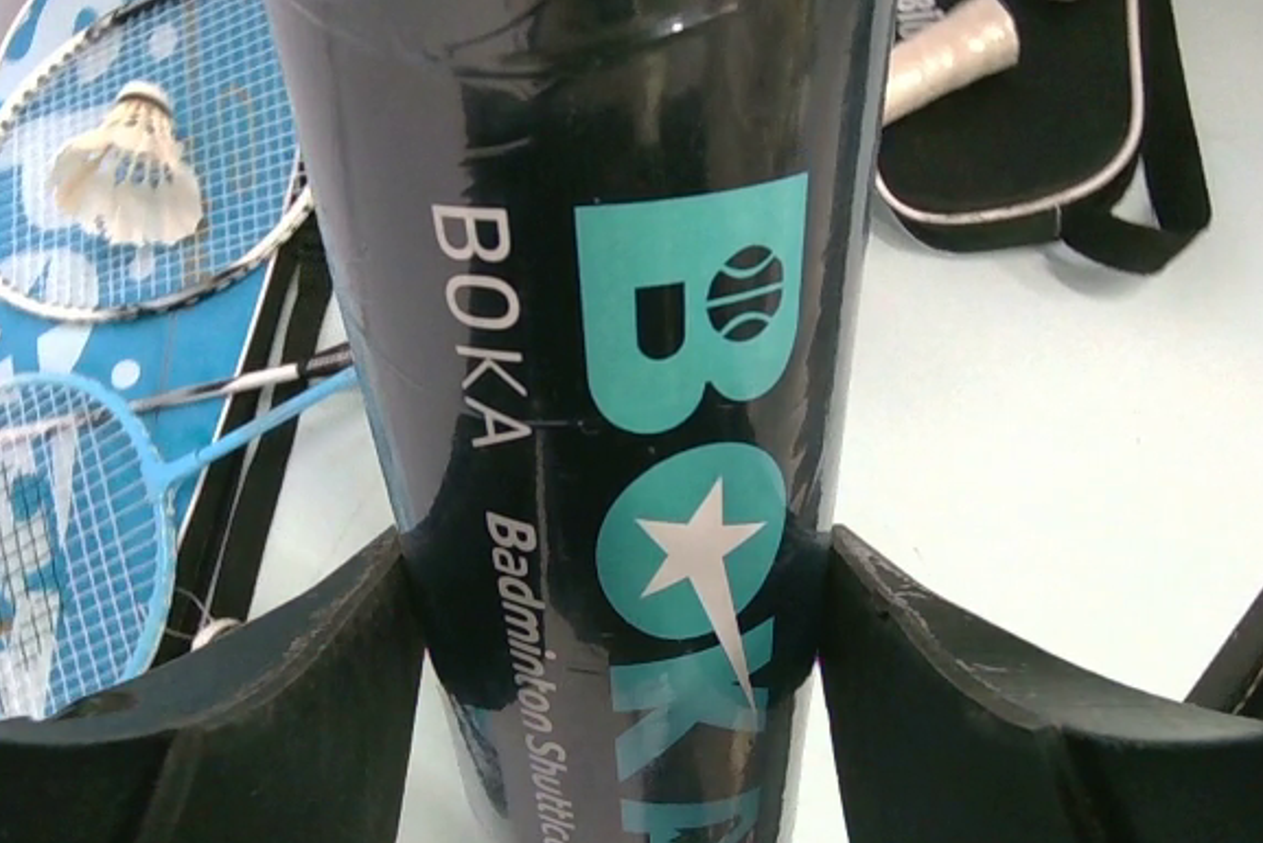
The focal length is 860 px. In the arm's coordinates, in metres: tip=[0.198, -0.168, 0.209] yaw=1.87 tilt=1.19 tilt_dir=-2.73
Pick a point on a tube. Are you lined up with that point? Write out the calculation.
Tube: at (633, 347)
Going straight down, the gripper lands at: (629, 541)
Gap right in the picture ≈ 0.020 m
Gap up in the picture ≈ 0.007 m
Picture right, in the arm's axes = (cos(yaw), sin(yaw)) = (cos(1.87), sin(1.87)) = (-0.295, 0.956)
Picture up, in the arm's axes = (-sin(yaw), cos(yaw)) = (-0.956, -0.295)
Move = gap right · picture right + gap up · picture up = 0.020 · (-0.295, 0.956) + 0.007 · (-0.956, -0.295) = (-0.013, 0.017) m
Target = tip + move = (0.198, -0.168) + (-0.013, 0.017) = (0.185, -0.151) m
Length of the move = √((-0.013)² + 0.017²) = 0.021 m
Lined up (within 0.02 m)? 0.021 ≥ 0.02, so no
